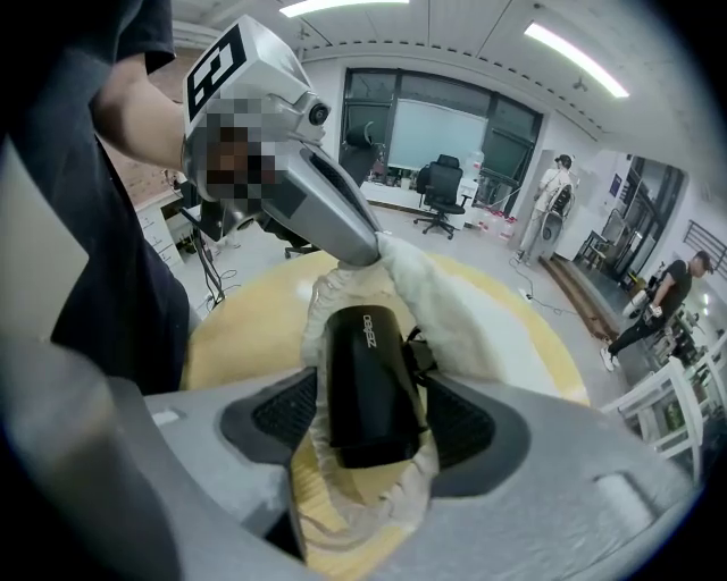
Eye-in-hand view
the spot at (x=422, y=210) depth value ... 3.14 metres.
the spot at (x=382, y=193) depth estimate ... 3.20 metres.
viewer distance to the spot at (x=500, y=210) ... 2.69 metres.
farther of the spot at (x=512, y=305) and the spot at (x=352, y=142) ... The spot at (x=352, y=142).
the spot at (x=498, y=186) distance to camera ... 2.51 metres.
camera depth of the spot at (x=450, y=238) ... 2.46 metres.
